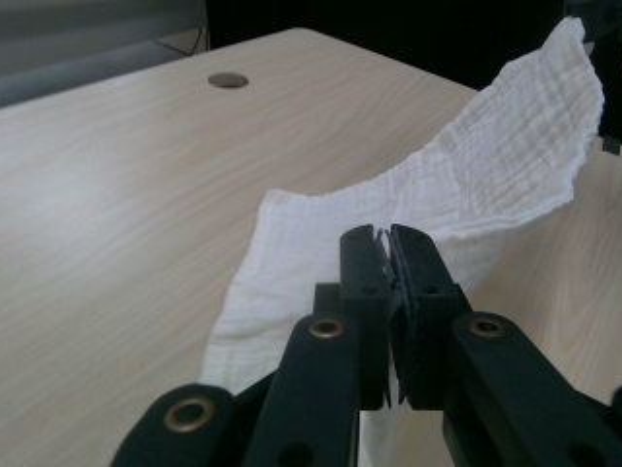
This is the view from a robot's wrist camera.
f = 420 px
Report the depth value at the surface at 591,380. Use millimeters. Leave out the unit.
256

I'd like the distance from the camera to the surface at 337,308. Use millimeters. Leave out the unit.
87

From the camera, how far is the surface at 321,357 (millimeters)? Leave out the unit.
65

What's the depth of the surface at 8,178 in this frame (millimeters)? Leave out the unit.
356

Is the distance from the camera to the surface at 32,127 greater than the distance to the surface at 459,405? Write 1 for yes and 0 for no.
1

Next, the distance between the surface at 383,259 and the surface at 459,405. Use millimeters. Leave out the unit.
36

